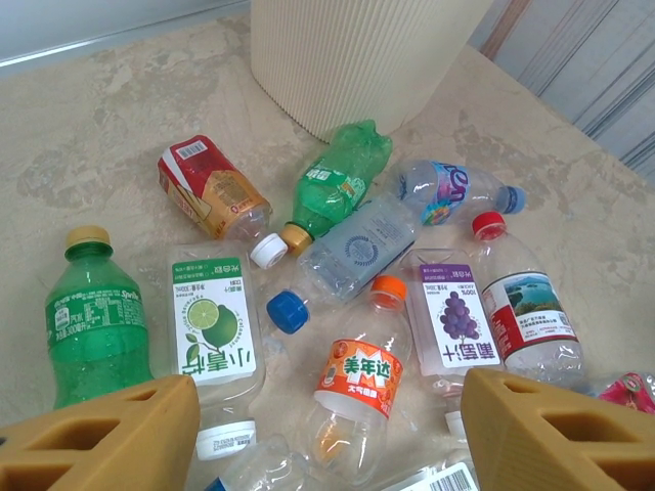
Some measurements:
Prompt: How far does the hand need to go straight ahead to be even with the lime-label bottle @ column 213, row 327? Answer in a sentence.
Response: That'd be 165 mm.

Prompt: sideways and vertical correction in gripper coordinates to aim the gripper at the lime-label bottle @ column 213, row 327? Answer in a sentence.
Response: Move 83 mm left and 112 mm down.

